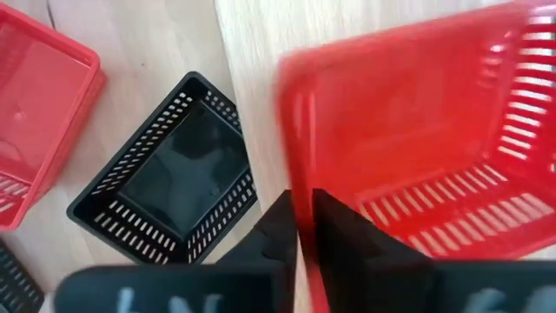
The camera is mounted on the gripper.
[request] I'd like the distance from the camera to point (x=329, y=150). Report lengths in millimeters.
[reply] ~161 millimeters
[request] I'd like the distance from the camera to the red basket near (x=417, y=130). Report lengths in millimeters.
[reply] ~172 millimeters
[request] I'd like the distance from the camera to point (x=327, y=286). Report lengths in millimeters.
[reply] ~87 millimeters
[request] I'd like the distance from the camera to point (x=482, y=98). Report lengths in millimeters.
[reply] ~173 millimeters
